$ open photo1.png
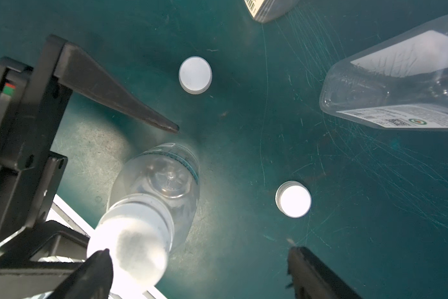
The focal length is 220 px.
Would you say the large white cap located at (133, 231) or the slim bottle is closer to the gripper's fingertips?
the large white cap
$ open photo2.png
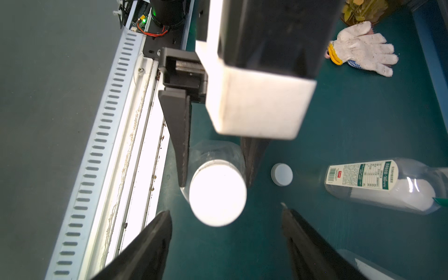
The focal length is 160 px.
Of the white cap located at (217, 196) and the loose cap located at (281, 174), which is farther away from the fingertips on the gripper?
the loose cap
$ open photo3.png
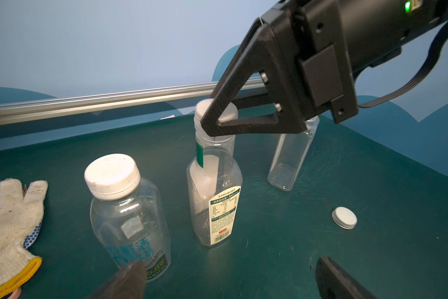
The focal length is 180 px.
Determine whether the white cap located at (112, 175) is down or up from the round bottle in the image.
up
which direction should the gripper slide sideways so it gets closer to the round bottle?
left
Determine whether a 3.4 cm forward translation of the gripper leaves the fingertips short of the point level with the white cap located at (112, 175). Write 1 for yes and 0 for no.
1
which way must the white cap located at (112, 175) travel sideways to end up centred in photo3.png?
right
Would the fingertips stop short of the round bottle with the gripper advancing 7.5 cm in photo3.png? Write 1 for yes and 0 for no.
0
